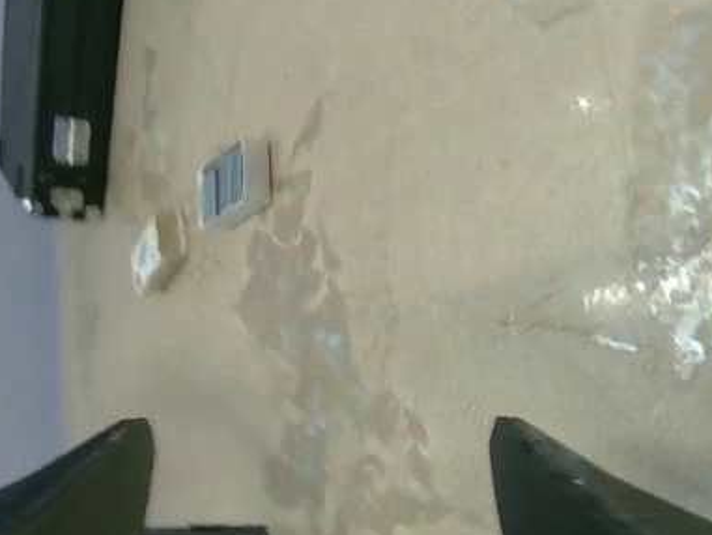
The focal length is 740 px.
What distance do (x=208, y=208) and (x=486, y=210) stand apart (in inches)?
7.48

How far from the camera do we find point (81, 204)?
1.911 feet

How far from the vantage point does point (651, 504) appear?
0.315 feet

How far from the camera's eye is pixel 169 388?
1.465 ft

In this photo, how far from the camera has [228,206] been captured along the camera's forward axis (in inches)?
13.58

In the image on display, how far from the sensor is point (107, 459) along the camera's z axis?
117 mm

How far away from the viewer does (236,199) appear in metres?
0.337

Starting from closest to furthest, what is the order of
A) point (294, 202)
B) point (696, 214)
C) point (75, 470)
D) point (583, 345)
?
point (75, 470) → point (696, 214) → point (583, 345) → point (294, 202)

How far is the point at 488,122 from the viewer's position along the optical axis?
21.7 centimetres

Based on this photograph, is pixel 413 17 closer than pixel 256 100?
Yes

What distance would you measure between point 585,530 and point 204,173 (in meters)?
0.310

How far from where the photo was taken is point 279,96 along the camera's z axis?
1.089 ft

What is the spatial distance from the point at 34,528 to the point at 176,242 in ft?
1.141

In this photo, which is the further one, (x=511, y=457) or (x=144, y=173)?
(x=144, y=173)

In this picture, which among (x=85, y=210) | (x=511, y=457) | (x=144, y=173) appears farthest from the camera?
(x=85, y=210)

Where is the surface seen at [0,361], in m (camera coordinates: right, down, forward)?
(-0.380, 0.100, 0.763)

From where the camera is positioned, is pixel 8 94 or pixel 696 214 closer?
pixel 696 214

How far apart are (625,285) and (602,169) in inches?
1.13

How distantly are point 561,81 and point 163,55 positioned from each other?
34.5 cm

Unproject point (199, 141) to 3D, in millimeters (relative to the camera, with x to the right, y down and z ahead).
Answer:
(-88, -69, 415)

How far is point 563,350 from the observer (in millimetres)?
187

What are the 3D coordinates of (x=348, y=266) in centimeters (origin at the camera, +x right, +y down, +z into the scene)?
(-0.3, 0.0, 27.6)

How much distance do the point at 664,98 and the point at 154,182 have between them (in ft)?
1.234
